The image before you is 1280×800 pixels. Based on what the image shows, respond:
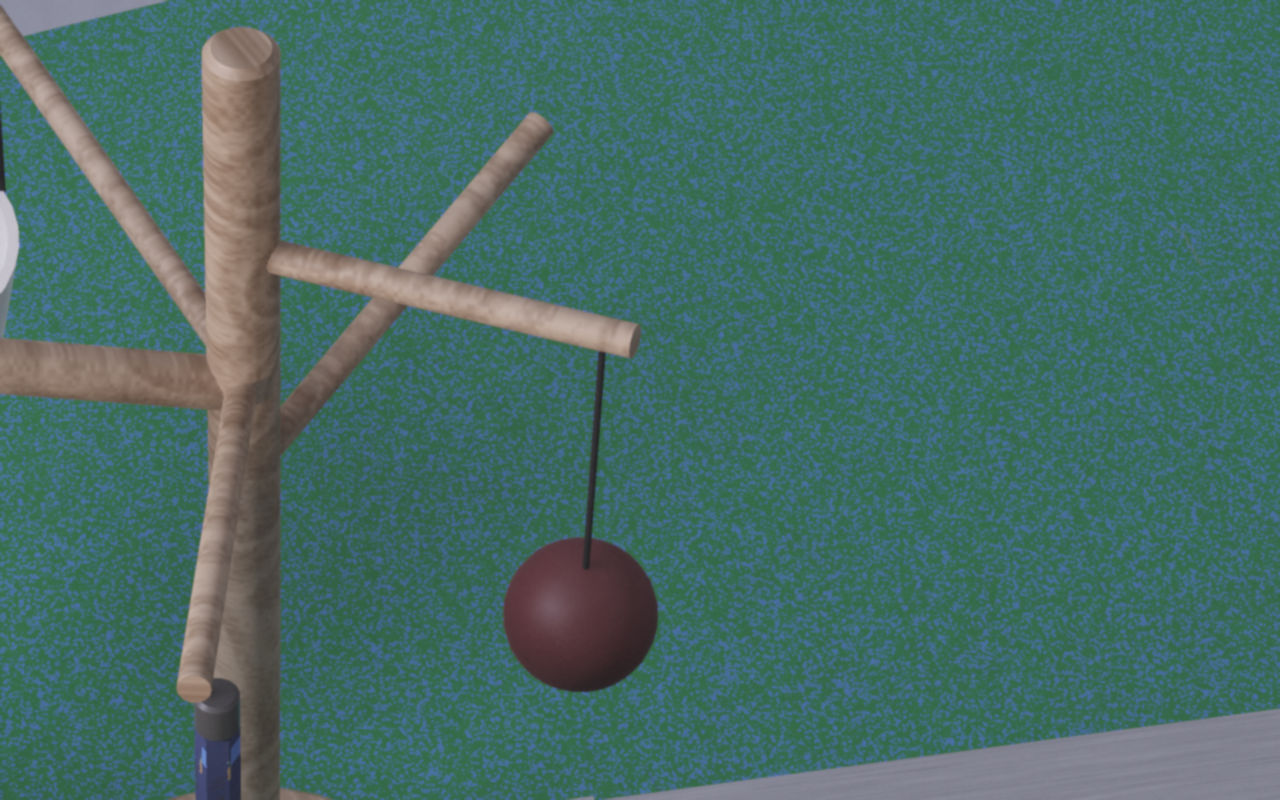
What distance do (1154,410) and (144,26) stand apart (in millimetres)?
385

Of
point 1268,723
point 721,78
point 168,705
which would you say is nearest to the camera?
point 1268,723

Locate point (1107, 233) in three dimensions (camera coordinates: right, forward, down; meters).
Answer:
(0.161, 1.578, -0.057)

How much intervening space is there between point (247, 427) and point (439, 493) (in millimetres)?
350

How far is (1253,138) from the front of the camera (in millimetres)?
1615

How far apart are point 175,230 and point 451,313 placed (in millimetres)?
464

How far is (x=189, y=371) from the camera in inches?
44.96

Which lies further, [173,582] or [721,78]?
[721,78]

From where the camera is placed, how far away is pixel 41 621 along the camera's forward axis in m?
1.433

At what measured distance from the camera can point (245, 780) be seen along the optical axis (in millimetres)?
1259

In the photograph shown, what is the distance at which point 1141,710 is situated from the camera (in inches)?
56.46

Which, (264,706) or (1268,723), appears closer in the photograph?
(1268,723)

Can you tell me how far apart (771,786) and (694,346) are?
0.832 metres

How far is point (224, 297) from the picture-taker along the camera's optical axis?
3.677 ft

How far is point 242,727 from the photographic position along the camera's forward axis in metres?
1.242

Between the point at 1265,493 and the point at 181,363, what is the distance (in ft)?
1.579

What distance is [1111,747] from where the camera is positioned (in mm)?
711

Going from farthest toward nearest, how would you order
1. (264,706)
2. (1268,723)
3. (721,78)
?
(721,78) → (264,706) → (1268,723)

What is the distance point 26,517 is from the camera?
1.462 metres

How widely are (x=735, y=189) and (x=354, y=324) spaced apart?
40.7cm

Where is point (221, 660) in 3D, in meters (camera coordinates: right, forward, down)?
(-0.112, 1.225, 0.070)

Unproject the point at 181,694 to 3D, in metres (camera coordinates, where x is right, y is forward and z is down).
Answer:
(-0.105, 1.053, 0.068)

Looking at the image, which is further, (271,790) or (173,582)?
(173,582)
